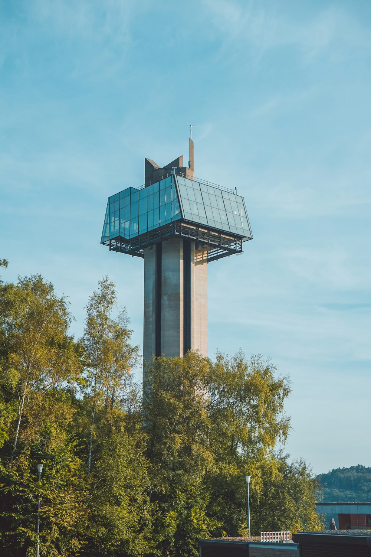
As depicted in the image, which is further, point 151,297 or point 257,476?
point 151,297

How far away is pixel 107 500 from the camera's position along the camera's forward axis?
4028 centimetres

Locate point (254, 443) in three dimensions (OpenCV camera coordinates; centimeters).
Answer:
(523, 1253, 4825)

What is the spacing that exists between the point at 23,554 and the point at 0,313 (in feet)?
55.5

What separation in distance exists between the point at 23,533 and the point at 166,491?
35.4 ft

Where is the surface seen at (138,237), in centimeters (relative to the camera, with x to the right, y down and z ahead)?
(-556, -490, 7581)

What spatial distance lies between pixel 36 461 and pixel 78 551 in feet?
20.8

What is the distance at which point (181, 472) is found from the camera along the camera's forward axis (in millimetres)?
44594

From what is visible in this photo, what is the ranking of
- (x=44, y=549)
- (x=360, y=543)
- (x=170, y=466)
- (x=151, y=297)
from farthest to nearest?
(x=151, y=297) > (x=170, y=466) > (x=44, y=549) > (x=360, y=543)

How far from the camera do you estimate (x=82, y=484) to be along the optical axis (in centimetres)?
4009

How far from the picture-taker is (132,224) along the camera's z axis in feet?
251

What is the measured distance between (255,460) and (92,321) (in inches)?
630

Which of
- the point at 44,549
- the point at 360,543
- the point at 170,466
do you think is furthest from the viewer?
the point at 170,466

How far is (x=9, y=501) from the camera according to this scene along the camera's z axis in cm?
3941

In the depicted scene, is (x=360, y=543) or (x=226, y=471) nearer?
(x=360, y=543)

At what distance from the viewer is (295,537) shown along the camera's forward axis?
26359 millimetres

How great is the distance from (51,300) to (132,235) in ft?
101

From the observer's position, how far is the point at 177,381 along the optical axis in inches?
1918

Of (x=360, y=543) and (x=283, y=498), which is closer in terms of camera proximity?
(x=360, y=543)

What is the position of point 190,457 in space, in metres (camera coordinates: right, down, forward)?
(0.36, 12.77, 45.38)

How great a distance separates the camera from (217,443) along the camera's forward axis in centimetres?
4712

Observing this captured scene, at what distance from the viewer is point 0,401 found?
42562mm

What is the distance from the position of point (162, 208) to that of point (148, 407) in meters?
31.3
